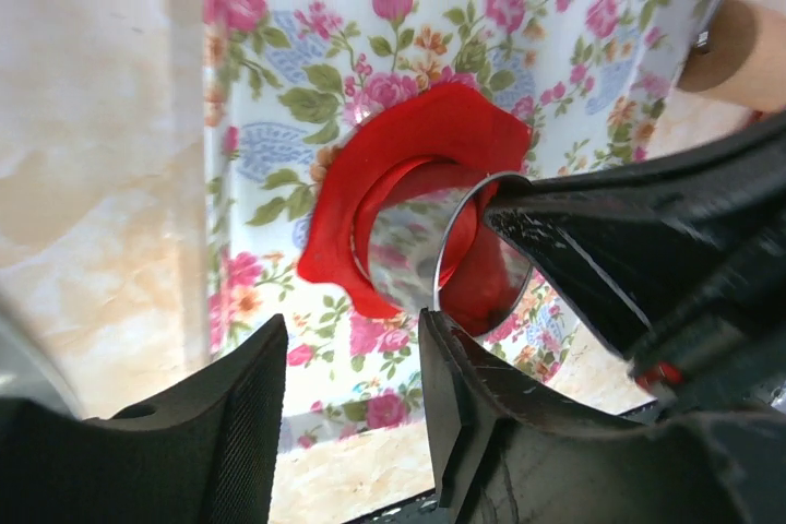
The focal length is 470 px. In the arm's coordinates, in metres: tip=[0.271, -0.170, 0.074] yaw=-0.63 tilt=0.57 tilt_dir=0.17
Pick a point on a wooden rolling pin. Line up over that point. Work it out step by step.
Wooden rolling pin: pixel (752, 71)
Going straight down, the gripper lands at: (302, 249)
Offset right in the picture ≈ 0.199 m
Offset up in the picture ≈ 0.066 m
Picture right, in the arm's axes = (cos(yaw), sin(yaw)) = (cos(-0.63), sin(-0.63)) = (0.808, -0.589)
Picture up, in the arm's axes = (-sin(yaw), cos(yaw)) = (0.589, 0.808)
Move = offset right × picture right + offset up × picture up = 0.199 × (0.808, -0.589) + 0.066 × (0.589, 0.808) = (0.200, -0.064) m
Target = tip + move = (0.271, -0.170) + (0.200, -0.064) = (0.471, -0.234) m
Length of the move = √(0.200² + (-0.064)²) = 0.210 m
Lined up before the move (within 0.02 m)? 0.210 ≥ 0.02, so no
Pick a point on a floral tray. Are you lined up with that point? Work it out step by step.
Floral tray: pixel (572, 60)
Going straight down, the gripper lands at: (302, 249)
Offset right in the picture ≈ 0.127 m
Offset up in the picture ≈ 0.070 m
Picture right, in the arm's axes = (cos(yaw), sin(yaw)) = (cos(-0.63), sin(-0.63)) = (0.808, -0.589)
Picture up, in the arm's axes = (-sin(yaw), cos(yaw)) = (0.589, 0.808)
Move = offset right × picture right + offset up × picture up = 0.127 × (0.808, -0.589) + 0.070 × (0.589, 0.808) = (0.144, -0.018) m
Target = tip + move = (0.271, -0.170) + (0.144, -0.018) = (0.415, -0.188) m
Length of the move = √(0.144² + (-0.018)²) = 0.145 m
Lined up (within 0.02 m)? 0.145 ≥ 0.02, so no
